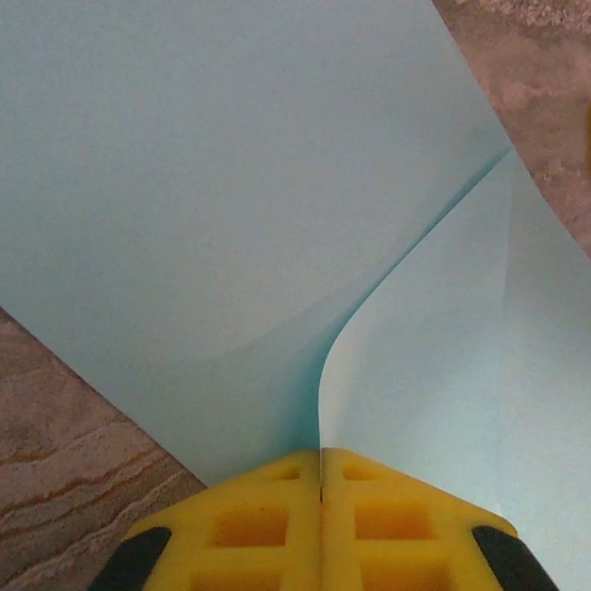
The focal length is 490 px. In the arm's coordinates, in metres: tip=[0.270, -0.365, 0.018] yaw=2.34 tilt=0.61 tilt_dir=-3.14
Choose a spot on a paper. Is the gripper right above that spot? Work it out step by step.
Paper: at (188, 187)
Going straight down, the gripper lands at: (313, 474)
Error right in the picture ≈ -0.024 m
Error up in the picture ≈ 0.054 m
Picture right, in the arm's axes = (cos(yaw), sin(yaw)) = (cos(2.34), sin(2.34)) = (-0.696, 0.718)
Picture up, in the arm's axes = (-sin(yaw), cos(yaw)) = (-0.718, -0.696)
Move = error right · picture right + error up · picture up = -0.024 · (-0.696, 0.718) + 0.054 · (-0.718, -0.696) = (-0.022, -0.055) m
New position = tip + move = (0.270, -0.365) + (-0.022, -0.055) = (0.248, -0.420) m
Distance to move = √((-0.022)² + (-0.055)²) = 0.059 m
Lined up (within 0.02 m)? 0.059 ≥ 0.02, so no
